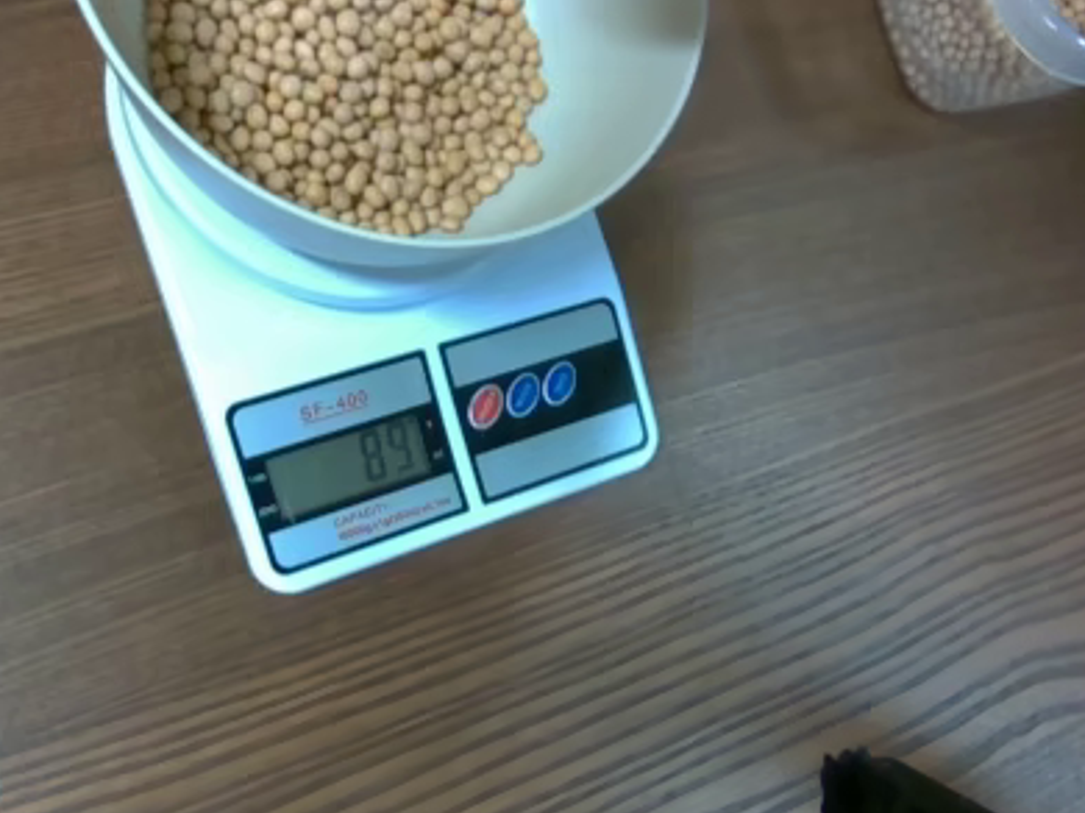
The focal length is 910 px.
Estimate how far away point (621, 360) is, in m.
0.321
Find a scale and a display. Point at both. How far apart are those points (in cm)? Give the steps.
Scale: pixel (421, 399), depth ≈ 29.7 cm
Display: pixel (349, 469), depth ≈ 29.1 cm
Difference across the image ≈ 3.3 cm
Depth difference = 29.7 - 29.1 = 0.6 cm
Straight-line distance = sqrt(difference across the image^2 + depth difference^2) = sqrt(3.3^2 + 0.6^2) = 3.4 cm
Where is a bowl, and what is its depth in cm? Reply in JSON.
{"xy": [621, 23], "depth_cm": 27.2}
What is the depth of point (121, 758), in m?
0.278
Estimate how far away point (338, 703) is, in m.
0.299
